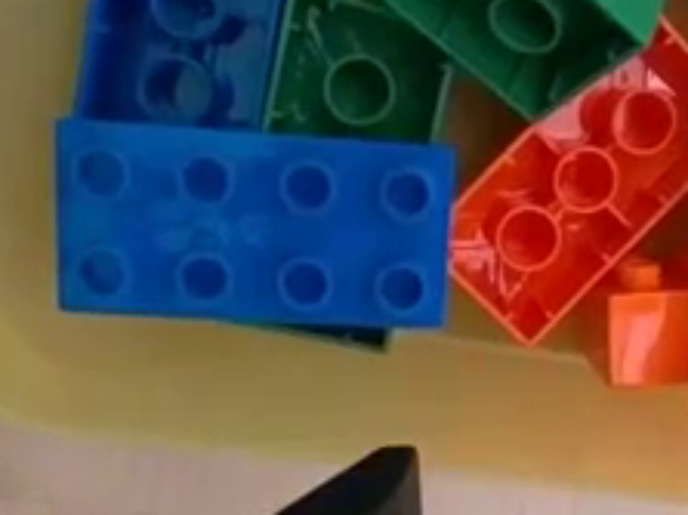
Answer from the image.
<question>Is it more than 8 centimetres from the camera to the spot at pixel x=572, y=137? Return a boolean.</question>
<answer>true</answer>
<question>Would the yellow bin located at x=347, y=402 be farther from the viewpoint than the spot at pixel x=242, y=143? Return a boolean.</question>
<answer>true</answer>
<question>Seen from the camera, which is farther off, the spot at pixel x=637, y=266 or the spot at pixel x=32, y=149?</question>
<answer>the spot at pixel x=32, y=149</answer>
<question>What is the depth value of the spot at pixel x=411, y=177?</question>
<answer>roughly 17.0 centimetres</answer>
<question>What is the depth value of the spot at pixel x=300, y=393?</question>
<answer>roughly 22.4 centimetres</answer>
